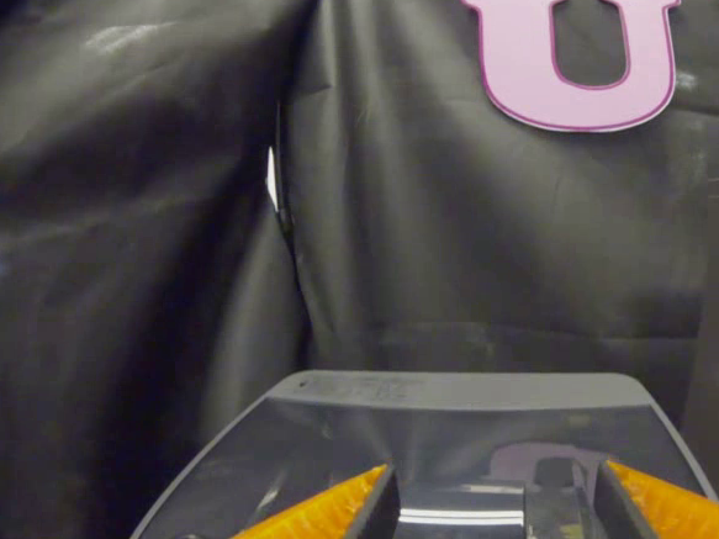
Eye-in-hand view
i need the depth for point (618, 328) -> 342 millimeters
Depth comparison between point (583, 126) and point (343, 497): which is farther? -> point (583, 126)
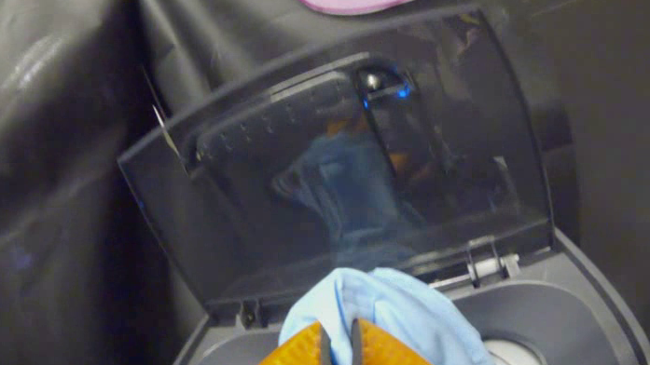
i need the depth for point (558, 18) -> 302 millimeters
Depth comparison between point (89, 230) and point (348, 345): which is farther? -> point (89, 230)
